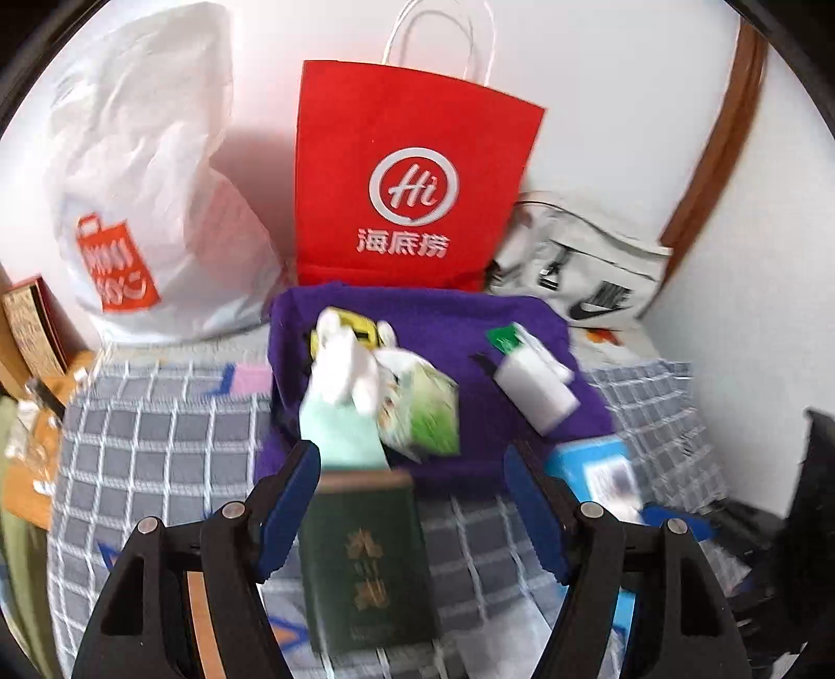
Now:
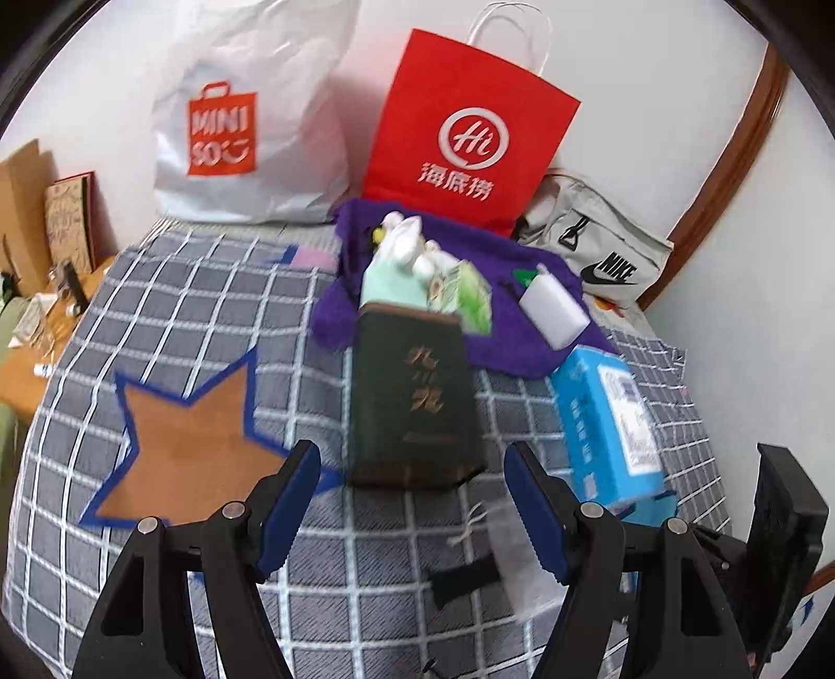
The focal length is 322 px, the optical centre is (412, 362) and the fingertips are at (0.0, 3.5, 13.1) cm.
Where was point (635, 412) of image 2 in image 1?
[631, 507]
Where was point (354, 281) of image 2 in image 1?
[293, 418]
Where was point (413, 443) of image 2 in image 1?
[361, 639]
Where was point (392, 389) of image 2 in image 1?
[334, 586]
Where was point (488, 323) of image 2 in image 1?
[455, 438]
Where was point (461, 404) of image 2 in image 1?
[410, 585]
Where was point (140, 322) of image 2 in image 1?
[104, 484]
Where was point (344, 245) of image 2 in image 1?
[277, 370]
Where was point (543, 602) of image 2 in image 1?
out of view
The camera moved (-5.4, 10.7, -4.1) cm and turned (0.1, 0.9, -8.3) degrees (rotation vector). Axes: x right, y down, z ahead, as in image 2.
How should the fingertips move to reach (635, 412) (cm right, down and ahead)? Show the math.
Same point in image 1: (631, 507)
Lens distortion: too large to triangulate
Depth by eye ~ 26.2 cm
Right of the camera ~ 22.3 cm
Down from the camera ~ 4.9 cm
From the fingertips = (right, down, depth) - fingertips = (22.3, 4.9, 26.2) - (0.0, 3.5, 13.1) = (22.3, 1.4, 13.1) cm
Would closing now pinch that exact spot? no
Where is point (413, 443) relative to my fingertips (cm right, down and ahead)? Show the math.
Same point in image 1: (361, 639)
Lens distortion: too large to triangulate
Depth by eye ~ 17.2 cm
Right of the camera = (x - centre x) * depth / focal length = (413 - 412) * 17.2 / 322 = 0.1 cm
Down from the camera = (y - centre y) * depth / focal length = (443 - 362) * 17.2 / 322 = 4.3 cm
From the fingertips = (right, down, depth) - fingertips = (0.1, 4.3, 17.2) - (0.0, 3.5, 13.1) = (0.1, 0.8, 4.1) cm
Would closing now pinch that exact spot? no
